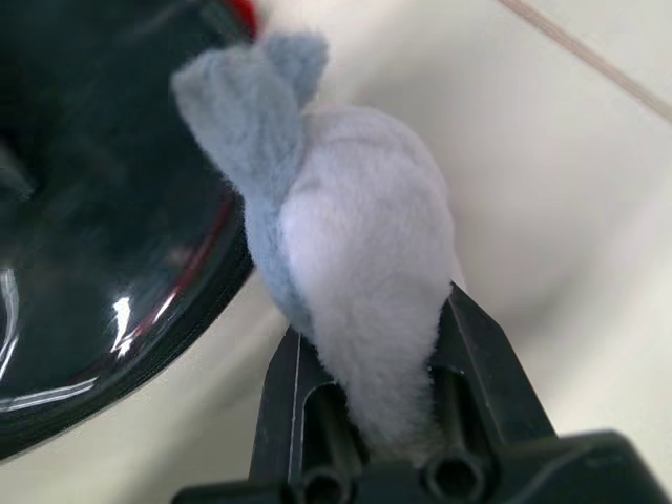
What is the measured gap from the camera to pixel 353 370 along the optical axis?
0.208 ft

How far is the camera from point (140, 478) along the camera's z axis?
124 millimetres

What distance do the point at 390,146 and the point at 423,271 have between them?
2.1 centimetres

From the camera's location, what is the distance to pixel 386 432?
6.3 cm

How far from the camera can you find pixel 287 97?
6.1 centimetres

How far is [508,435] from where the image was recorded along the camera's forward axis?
5.5cm

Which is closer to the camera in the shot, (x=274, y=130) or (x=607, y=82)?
(x=274, y=130)

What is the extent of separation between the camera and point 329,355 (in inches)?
2.52

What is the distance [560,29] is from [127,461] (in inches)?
8.72

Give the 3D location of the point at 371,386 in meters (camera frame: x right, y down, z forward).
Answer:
(0.006, 0.021, 0.063)

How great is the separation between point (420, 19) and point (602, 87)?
0.250ft

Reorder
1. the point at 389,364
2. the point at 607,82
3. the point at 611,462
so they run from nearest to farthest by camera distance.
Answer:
the point at 611,462 < the point at 389,364 < the point at 607,82

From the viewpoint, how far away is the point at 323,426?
6.2 centimetres

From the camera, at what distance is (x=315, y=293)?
0.062 meters

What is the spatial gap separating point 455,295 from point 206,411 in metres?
0.091

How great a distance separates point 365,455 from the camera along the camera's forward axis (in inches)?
2.47

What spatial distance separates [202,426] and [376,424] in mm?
84

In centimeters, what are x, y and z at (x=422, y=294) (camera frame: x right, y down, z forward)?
(1.5, 0.7, 6.6)

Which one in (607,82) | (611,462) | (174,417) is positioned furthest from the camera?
(607,82)

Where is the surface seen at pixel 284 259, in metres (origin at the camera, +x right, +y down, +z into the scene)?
(-0.007, 0.001, 0.064)

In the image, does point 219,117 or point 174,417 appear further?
point 174,417

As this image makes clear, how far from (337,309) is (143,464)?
102 millimetres

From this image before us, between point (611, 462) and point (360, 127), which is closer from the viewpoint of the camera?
point (611, 462)
